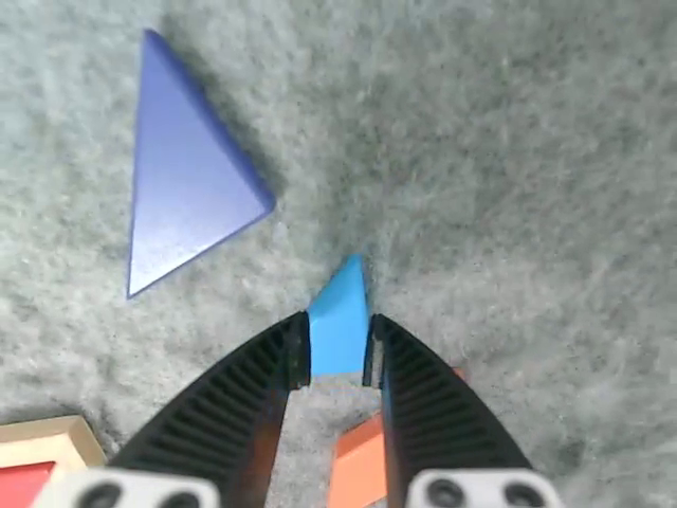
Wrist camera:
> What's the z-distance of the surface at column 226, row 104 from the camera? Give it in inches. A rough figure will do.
5 inches
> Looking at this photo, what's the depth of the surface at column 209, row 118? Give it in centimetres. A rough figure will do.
11 centimetres
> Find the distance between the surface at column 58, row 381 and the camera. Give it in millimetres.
153 millimetres
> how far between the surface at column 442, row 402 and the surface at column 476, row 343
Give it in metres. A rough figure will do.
0.05 metres
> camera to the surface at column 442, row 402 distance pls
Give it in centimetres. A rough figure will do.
10 centimetres
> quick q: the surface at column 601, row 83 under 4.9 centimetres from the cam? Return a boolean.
false
